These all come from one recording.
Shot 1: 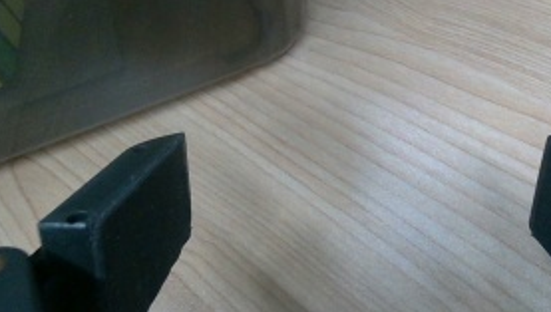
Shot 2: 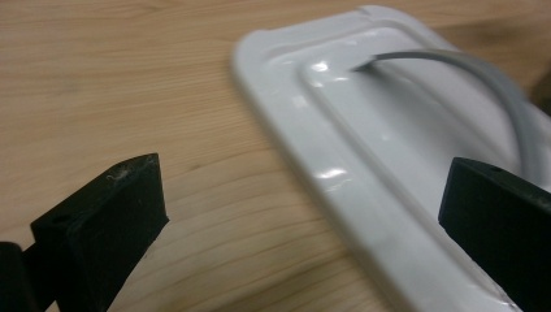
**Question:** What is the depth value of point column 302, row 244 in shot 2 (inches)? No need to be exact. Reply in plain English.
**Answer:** The camera is 5 inches from point column 302, row 244 in shot 2.

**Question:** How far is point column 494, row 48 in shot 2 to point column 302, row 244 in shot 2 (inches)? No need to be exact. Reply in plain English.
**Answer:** ~10 inches

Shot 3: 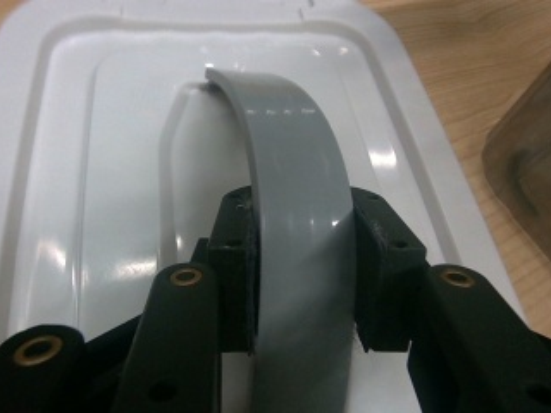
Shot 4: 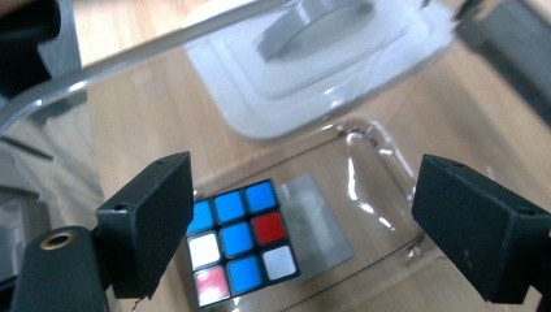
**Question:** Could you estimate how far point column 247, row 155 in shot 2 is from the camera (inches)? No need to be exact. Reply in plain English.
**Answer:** Somewhere near 6 inches.

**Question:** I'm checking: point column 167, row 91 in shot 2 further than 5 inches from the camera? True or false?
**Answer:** True.

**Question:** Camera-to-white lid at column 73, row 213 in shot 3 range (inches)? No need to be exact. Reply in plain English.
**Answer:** Roughly 5 inches from the viewpoint.

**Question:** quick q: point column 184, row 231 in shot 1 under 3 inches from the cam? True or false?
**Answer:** False.

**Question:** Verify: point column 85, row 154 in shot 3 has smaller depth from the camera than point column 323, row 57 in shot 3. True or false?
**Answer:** True.

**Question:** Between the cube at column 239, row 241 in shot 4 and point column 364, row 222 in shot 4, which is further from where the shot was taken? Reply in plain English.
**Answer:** Point column 364, row 222 in shot 4 sits farther back.

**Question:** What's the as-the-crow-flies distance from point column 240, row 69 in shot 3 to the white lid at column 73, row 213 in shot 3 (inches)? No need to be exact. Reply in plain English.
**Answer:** Estimated: 4 inches.

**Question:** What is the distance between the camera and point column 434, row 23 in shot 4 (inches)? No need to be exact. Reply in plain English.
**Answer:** Depth: 11 inches.

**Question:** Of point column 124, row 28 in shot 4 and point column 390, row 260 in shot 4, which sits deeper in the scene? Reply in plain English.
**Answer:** Point column 124, row 28 in shot 4 is the more distant one.

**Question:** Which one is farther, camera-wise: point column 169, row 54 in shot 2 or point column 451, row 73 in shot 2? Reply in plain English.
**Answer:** It would be point column 451, row 73 in shot 2.

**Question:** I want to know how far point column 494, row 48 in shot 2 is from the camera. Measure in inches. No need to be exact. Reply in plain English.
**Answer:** Its depth is about 10 inches.

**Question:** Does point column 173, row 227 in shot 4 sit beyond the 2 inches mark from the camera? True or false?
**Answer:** True.

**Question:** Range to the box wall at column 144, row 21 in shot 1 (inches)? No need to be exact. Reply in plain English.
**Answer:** 8 inches from the camera.

